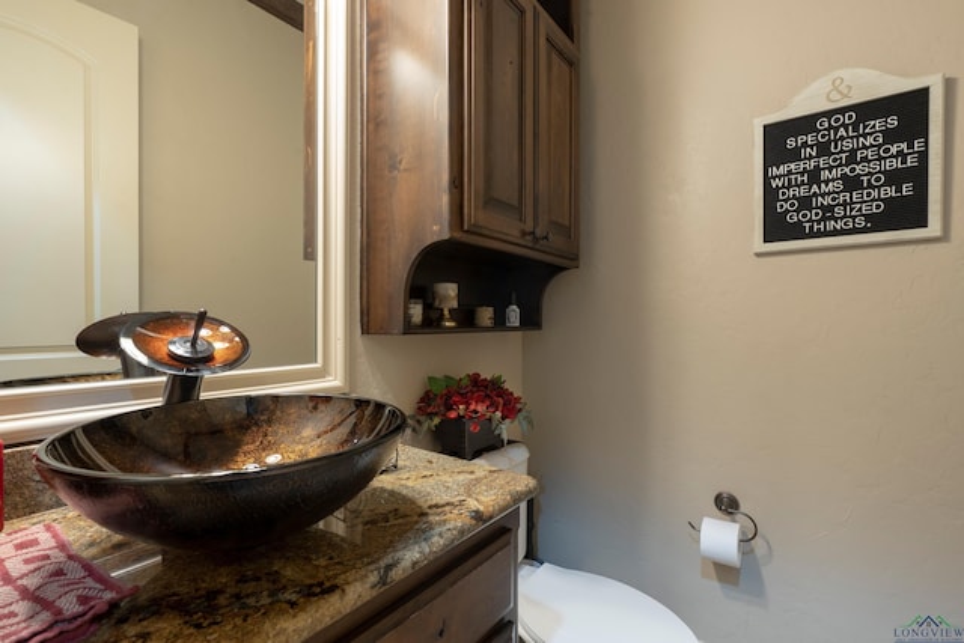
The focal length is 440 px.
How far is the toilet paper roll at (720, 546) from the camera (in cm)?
124.4
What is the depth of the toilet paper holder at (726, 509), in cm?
131.0
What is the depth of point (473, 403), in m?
1.307
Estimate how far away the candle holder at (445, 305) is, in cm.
129.2
